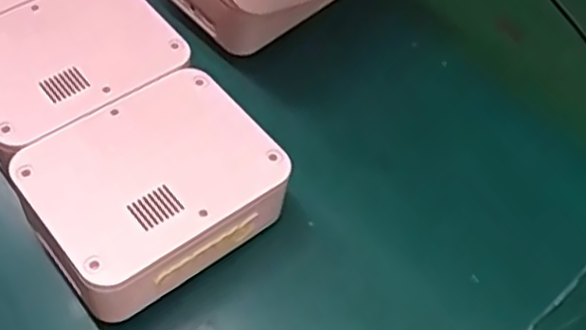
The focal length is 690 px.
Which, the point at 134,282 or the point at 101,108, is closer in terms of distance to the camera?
the point at 134,282

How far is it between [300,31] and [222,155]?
13.7cm

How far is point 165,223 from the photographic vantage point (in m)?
0.34

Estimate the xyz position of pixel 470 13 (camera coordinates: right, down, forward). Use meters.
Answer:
(0.114, -0.098, 0.463)

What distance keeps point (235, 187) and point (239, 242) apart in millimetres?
37

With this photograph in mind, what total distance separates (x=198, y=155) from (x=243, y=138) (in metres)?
0.03

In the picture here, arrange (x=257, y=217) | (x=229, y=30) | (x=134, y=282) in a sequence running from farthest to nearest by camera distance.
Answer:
(x=229, y=30) > (x=257, y=217) > (x=134, y=282)

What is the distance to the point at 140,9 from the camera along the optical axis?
41.7 cm

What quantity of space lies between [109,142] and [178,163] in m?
0.04

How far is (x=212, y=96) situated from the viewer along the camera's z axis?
1.295ft

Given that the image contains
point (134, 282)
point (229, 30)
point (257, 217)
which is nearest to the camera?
point (134, 282)

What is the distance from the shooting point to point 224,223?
0.35 m

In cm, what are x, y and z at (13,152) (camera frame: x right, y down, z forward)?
(-14.9, -0.7, 35.8)

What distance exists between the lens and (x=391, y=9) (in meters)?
0.46

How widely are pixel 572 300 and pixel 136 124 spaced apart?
0.25 m

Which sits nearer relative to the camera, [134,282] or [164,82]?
[134,282]

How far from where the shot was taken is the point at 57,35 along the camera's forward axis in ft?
1.36

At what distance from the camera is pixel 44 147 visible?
0.36m

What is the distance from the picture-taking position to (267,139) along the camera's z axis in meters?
0.38

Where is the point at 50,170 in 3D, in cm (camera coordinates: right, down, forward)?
(-12.7, 0.3, 35.1)

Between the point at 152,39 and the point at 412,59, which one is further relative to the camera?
the point at 412,59

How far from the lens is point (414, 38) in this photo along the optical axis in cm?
46.9

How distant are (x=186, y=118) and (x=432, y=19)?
18.5cm
